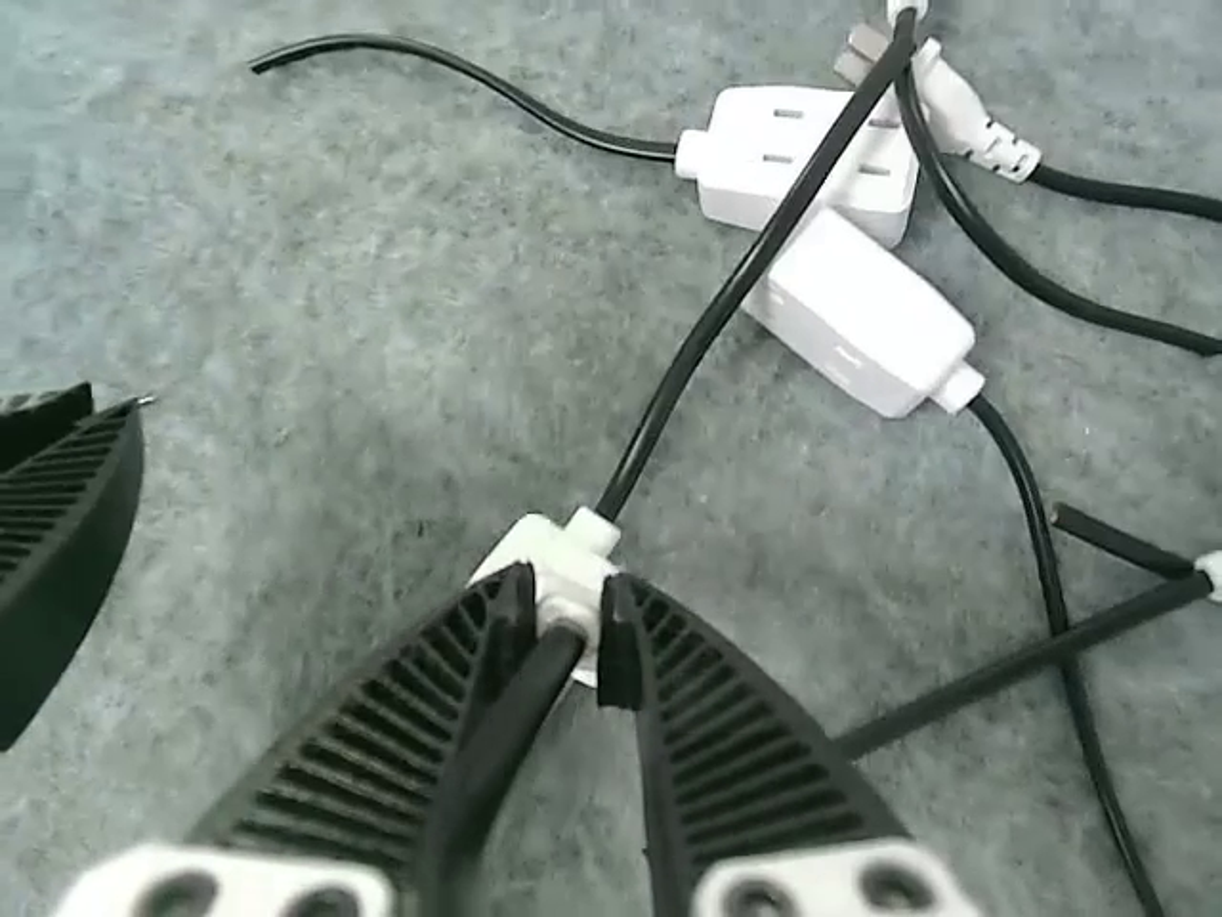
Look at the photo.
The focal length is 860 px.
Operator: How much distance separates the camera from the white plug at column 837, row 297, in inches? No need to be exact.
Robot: Maybe 7 inches.
